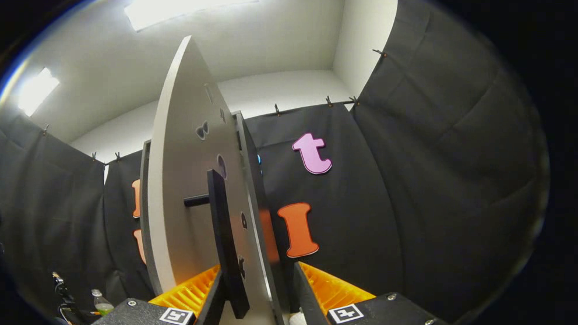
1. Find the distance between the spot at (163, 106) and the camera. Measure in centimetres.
13.5 centimetres
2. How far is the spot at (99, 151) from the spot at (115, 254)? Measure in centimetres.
199.3 centimetres
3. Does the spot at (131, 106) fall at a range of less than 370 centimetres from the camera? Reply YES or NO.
YES
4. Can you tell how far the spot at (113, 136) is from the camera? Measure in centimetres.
167.8 centimetres
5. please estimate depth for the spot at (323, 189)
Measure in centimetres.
78.4 centimetres
